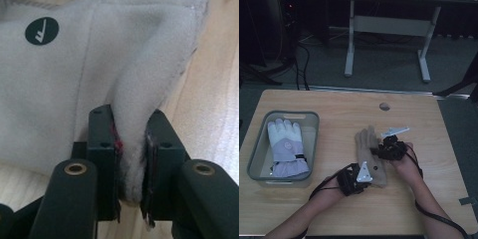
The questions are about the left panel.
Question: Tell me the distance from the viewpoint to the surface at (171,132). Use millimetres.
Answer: about 86 millimetres

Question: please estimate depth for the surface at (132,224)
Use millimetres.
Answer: about 110 millimetres

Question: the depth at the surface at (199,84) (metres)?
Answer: about 0.132 metres

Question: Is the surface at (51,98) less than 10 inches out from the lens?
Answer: yes

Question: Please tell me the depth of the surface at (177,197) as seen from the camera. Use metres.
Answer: about 0.077 metres

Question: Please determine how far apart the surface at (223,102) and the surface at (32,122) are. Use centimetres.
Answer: about 8.8 centimetres

